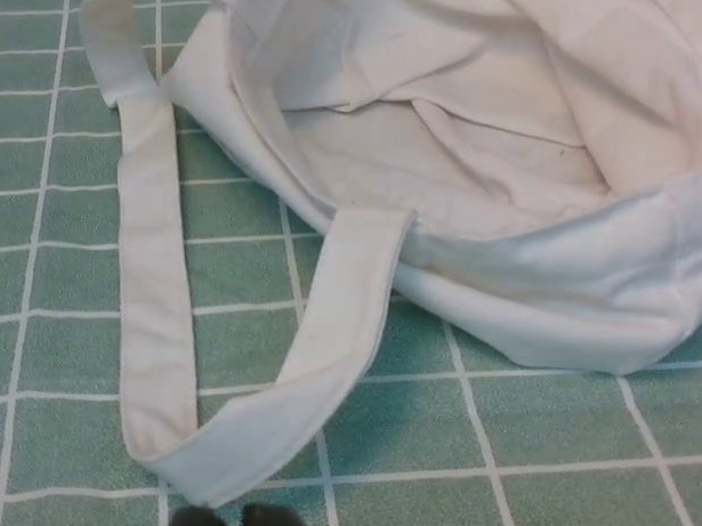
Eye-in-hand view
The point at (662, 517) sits 28.9cm from the camera.
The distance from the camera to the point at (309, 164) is 40.2cm.
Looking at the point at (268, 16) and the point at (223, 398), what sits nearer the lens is the point at (223, 398).
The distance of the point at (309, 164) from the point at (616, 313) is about 13.7cm.
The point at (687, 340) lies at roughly 34.4cm from the camera.
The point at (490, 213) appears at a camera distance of 37.6cm.
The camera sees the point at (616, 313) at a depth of 31.6cm.
